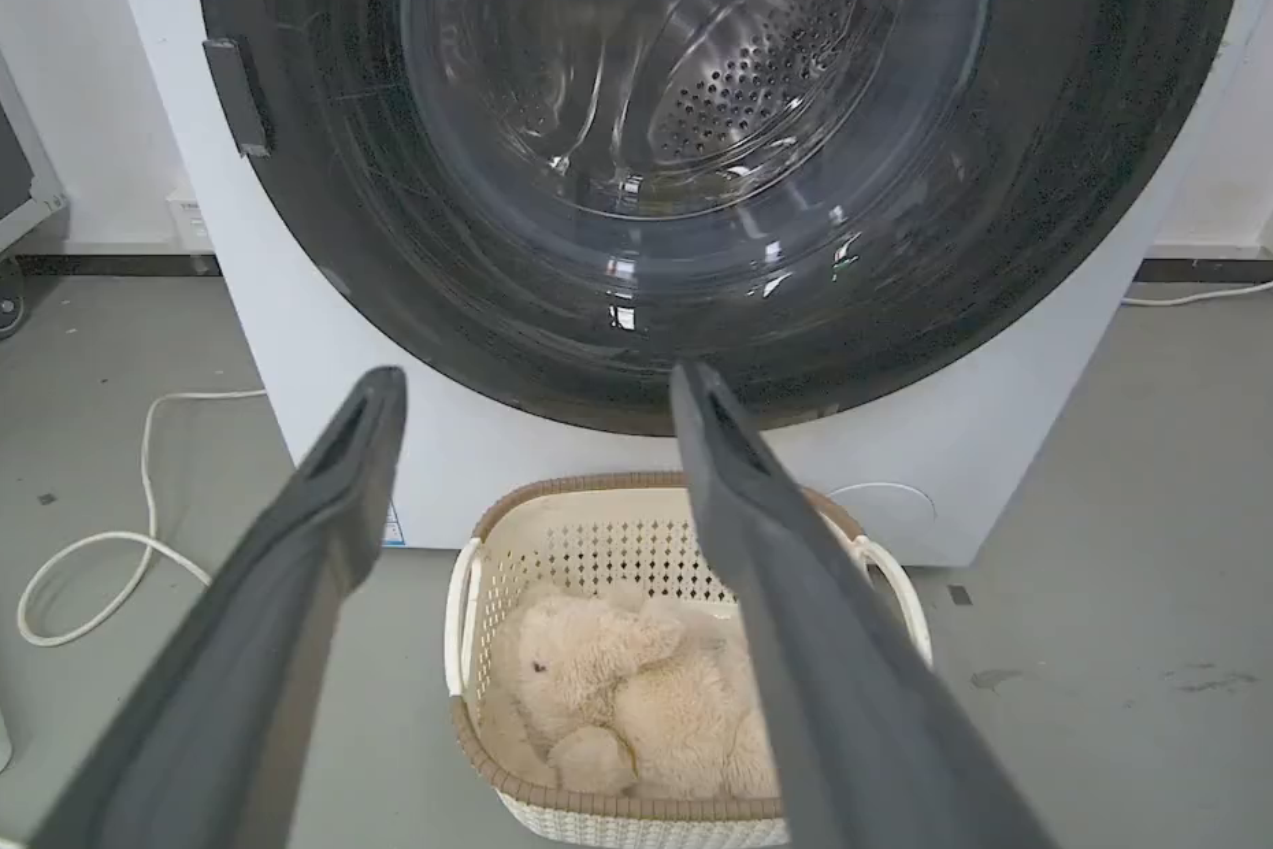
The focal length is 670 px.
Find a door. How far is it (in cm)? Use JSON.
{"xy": [453, 281], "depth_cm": 41.8}
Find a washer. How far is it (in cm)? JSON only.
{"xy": [445, 437], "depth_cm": 53.7}
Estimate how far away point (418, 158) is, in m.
0.402
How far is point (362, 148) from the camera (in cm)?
38.2
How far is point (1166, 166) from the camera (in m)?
0.362
